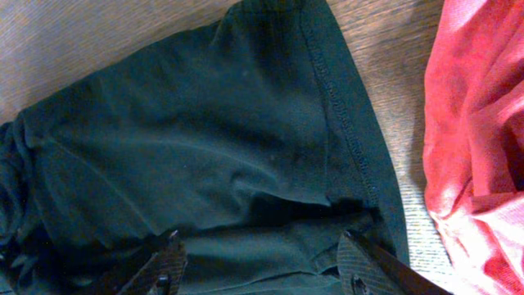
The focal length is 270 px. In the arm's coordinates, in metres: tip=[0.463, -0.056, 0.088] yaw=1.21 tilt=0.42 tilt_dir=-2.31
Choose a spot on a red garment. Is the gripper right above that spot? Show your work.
Red garment: pixel (473, 148)
Going straight down, the gripper lands at: (313, 165)
Error right in the picture ~ 0.071 m
Error up in the picture ~ 0.031 m
Picture right, in the arm's axes = (cos(yaw), sin(yaw)) = (cos(1.21), sin(1.21)) = (0.353, 0.936)
Picture up, in the arm's axes = (-sin(yaw), cos(yaw)) = (-0.936, 0.353)
Move = error right * picture right + error up * picture up = 0.071 * (0.353, 0.936) + 0.031 * (-0.936, 0.353) = (-0.004, 0.077) m
Target = tip + move = (0.463, -0.056) + (-0.004, 0.077) = (0.459, 0.021) m
Length of the move = sqrt((-0.004)**2 + 0.077**2) = 0.077 m
Lined up (within 0.02 m)? 0.077 >= 0.02, so no
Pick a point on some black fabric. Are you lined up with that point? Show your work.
Black fabric: pixel (211, 142)
Going straight down, the gripper lands at: (313, 165)
Error right in the picture ~ -0.075 m
Error up in the picture ~ 0.009 m
Picture right, in the arm's axes = (cos(yaw), sin(yaw)) = (cos(1.21), sin(1.21)) = (0.353, 0.936)
Picture up, in the arm's axes = (-sin(yaw), cos(yaw)) = (-0.936, 0.353)
Move = error right * picture right + error up * picture up = -0.075 * (0.353, 0.936) + 0.009 * (-0.936, 0.353) = (-0.035, -0.067) m
Target = tip + move = (0.463, -0.056) + (-0.035, -0.067) = (0.428, -0.123) m
Length of the move = sqrt((-0.035)**2 + (-0.067)**2) = 0.076 m
Lined up (within 0.02 m)? 0.076 >= 0.02, so no
